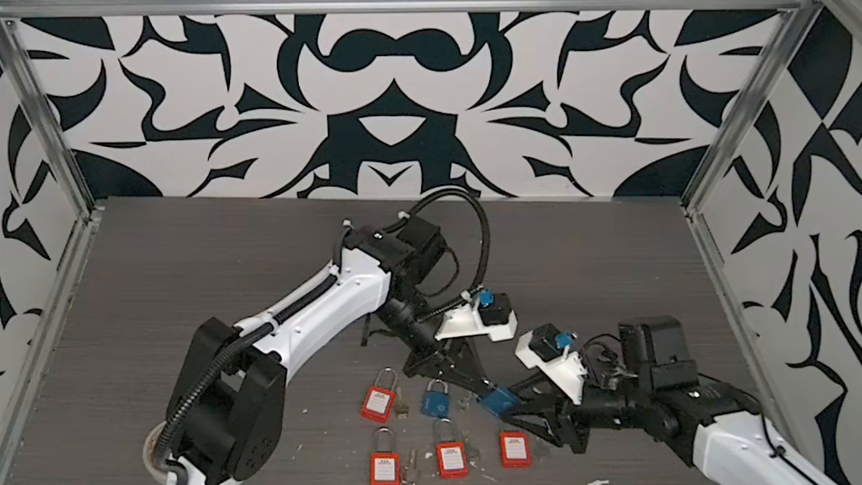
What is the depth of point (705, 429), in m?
0.59
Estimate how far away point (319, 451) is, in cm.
92.8
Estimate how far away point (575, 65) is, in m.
1.08
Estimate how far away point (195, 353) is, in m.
0.57
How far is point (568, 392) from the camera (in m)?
0.73
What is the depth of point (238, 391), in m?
0.55
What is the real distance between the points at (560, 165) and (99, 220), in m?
0.89
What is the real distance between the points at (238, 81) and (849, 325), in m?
0.99
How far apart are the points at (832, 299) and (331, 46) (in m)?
0.84
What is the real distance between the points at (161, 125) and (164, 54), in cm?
14.3
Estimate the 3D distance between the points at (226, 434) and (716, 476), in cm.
44.2
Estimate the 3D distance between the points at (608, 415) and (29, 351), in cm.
92.2
